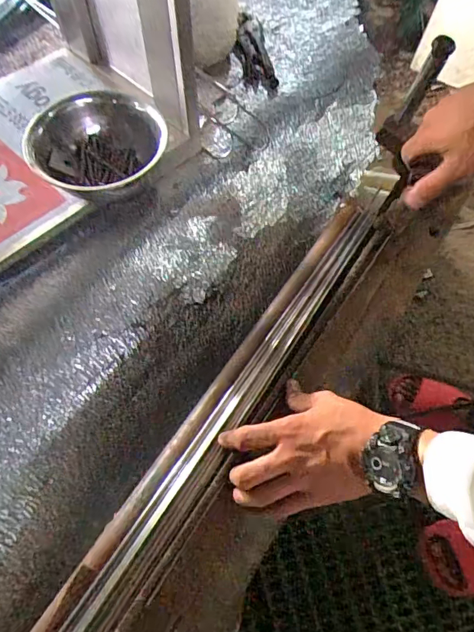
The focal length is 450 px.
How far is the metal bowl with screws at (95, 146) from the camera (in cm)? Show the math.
Opposite edges: (21, 144), (167, 144)
Actual size ≈ 16.8 cm
Size in pixels = 167 - 21 = 146 px
Distance = focal length · actual size / size in pixels = 450 · 16.8 / 146 = 51.8 cm
